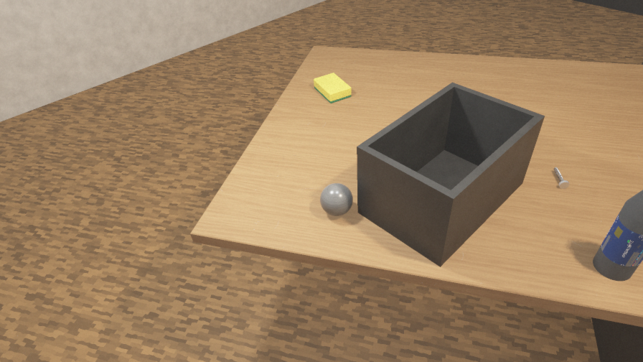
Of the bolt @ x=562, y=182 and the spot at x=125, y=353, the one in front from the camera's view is the bolt @ x=562, y=182.
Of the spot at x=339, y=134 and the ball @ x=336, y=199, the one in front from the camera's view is the ball @ x=336, y=199.
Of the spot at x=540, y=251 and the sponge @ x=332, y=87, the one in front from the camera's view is the spot at x=540, y=251.
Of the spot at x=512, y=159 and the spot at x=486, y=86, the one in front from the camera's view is the spot at x=512, y=159.
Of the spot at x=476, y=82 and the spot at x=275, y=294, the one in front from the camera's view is the spot at x=476, y=82.
